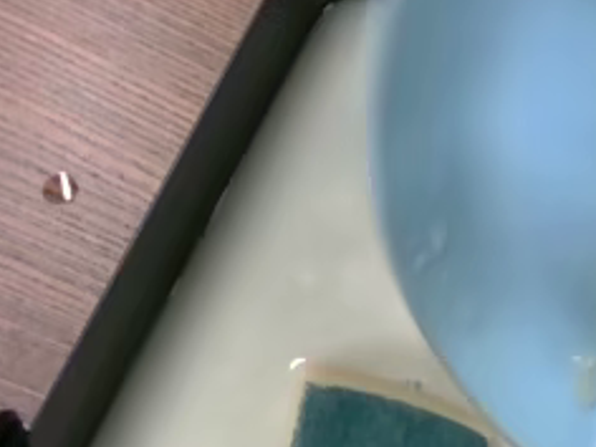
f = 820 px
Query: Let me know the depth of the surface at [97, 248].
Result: 267mm
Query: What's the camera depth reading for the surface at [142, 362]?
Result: 260mm
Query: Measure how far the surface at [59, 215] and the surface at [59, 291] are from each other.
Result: 23mm
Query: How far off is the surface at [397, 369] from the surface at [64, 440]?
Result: 94mm
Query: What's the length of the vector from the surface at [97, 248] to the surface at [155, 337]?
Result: 33mm
